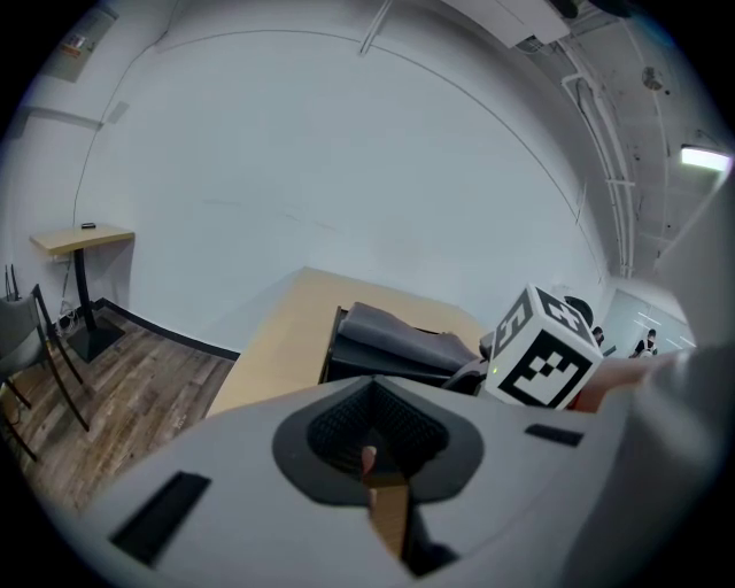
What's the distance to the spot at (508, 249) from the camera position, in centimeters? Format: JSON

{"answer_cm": 100.3}

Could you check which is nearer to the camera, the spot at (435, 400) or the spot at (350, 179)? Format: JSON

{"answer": "spot at (435, 400)"}

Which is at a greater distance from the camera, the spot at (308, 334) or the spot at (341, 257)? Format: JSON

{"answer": "spot at (341, 257)"}

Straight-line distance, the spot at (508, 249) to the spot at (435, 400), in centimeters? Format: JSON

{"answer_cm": 137.7}

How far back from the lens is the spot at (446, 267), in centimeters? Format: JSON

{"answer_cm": 95.9}

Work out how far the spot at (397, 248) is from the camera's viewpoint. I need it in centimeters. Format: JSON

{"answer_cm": 87.8}

